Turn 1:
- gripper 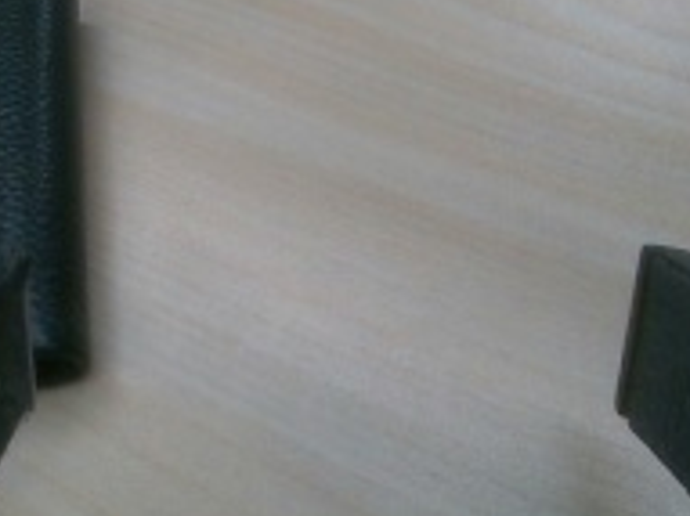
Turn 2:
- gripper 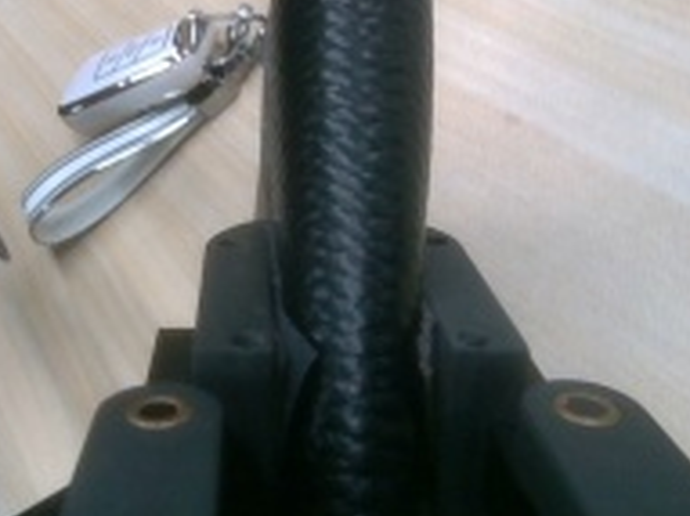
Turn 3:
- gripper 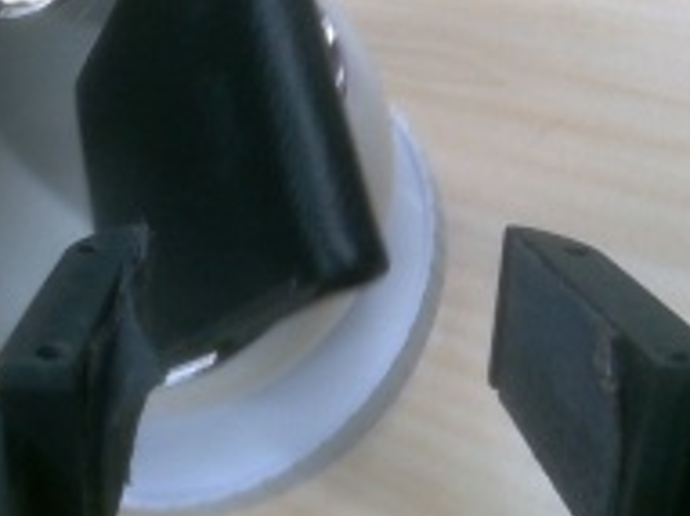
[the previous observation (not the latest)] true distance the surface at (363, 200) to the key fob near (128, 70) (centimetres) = 20.0
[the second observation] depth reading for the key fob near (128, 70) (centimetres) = 26.2
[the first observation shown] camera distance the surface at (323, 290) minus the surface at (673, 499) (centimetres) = 2.2
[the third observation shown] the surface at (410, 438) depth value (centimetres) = 23.3
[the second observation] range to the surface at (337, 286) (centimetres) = 8.4
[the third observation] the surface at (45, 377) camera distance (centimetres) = 6.8
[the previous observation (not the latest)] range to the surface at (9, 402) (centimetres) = 25.6
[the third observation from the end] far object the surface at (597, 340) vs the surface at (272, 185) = surface at (272, 185)
